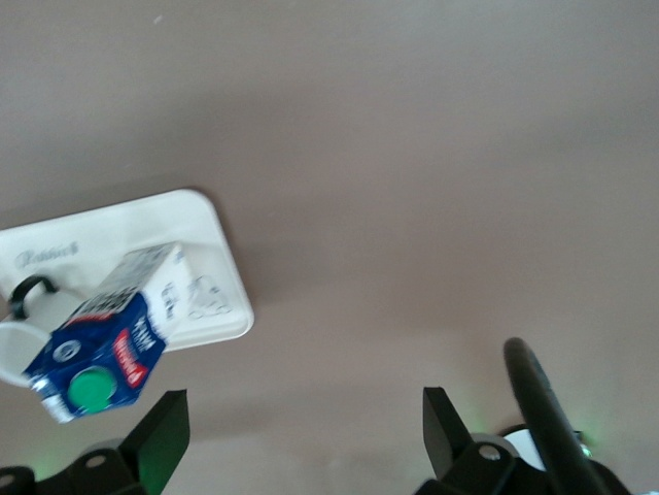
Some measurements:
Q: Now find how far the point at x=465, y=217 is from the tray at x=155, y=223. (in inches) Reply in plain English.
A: Between the tray at x=155, y=223 and the point at x=465, y=217, the distance is 15.0 in.
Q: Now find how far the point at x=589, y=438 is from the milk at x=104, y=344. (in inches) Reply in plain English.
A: Between the milk at x=104, y=344 and the point at x=589, y=438, the distance is 30.0 in.
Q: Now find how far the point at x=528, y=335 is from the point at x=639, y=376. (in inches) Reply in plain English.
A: Between the point at x=639, y=376 and the point at x=528, y=335, the distance is 8.3 in.
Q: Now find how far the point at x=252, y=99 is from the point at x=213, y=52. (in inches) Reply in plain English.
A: Between the point at x=213, y=52 and the point at x=252, y=99, the distance is 2.3 in.
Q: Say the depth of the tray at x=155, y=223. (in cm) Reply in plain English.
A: The range from the camera to the tray at x=155, y=223 is 48.7 cm.
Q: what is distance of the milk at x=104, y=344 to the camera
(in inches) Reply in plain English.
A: The distance from the camera to the milk at x=104, y=344 is 13.5 in.
